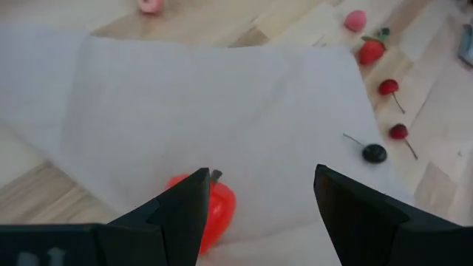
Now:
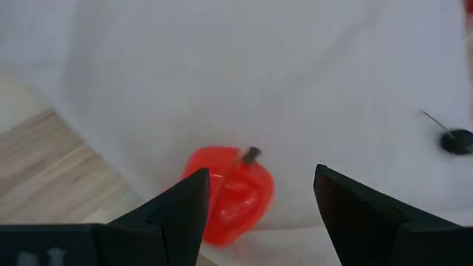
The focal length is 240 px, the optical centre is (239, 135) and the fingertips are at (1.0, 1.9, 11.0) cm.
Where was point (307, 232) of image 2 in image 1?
[270, 240]
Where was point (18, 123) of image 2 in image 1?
[17, 175]
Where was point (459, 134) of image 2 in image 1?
[372, 148]
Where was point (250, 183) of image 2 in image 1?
[217, 196]
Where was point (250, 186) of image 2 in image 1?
[217, 199]
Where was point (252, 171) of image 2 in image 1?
[216, 188]
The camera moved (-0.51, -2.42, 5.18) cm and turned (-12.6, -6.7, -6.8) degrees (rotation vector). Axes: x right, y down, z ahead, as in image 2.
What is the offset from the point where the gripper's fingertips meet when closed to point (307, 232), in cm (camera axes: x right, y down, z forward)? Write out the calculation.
In image 1: (270, 240)
Lens distortion: small
Without the rotation = (270, 240) rotated by (12.6, 6.7, 6.8) degrees = (287, 187)
Parallax in y = 187 − 232 = -45 px
Pixels from centre = 187 − 135 = 52 px
Depth = (focal length × move down − pixels from centre × move ahead) / parallax = (240 × (-2.42) − 52 × 5.18) / (-45) = (-580.8 − 269.36) / (-45) = -850.16 / (-45) = 18.9 cm
Right of the camera = (x − centre x) × depth / focal length = (307 − 239) × 18.9 / 240 = 5.4 cm
Down from the camera = (y − centre y) × depth / focal length = (232 − 135) × 18.9 / 240 = 7.6 cm
From the fingertips = (right, down, depth) − fingertips = (5.4, 7.6, 18.9) − (1.0, 1.9, 11.0) = (4.4, 5.7, 7.9) cm
Between the fingers? no
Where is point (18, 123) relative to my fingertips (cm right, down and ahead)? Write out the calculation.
In image 1: (17, 175)
Lens distortion: small
Without the rotation = (17, 175) rotated by (12.6, 6.7, 6.8) degrees = (64, 98)
Parallax in x = 64 − 18 = 46 px
Pixels from centre = 64 − 239 = -175 px
Depth = (focal length × move right − pixels from centre × move ahead) / parallax = (240 × (-0.51) − (-175) × 5.18) / 46 = (-122.4 − (-906.5)) / 46 = 784.1 / 46 = 17.0 cm
Right of the camera ≈ -15.8 cm
Down from the camera ≈ -0.9 cm
From the fingertips = (right, down, depth) − fingertips = (-15.8, -0.9, 17.0) − (1.0, 1.9, 11.0) = (-16.8, -2.8, 6.0) cm
Between the fingers? no
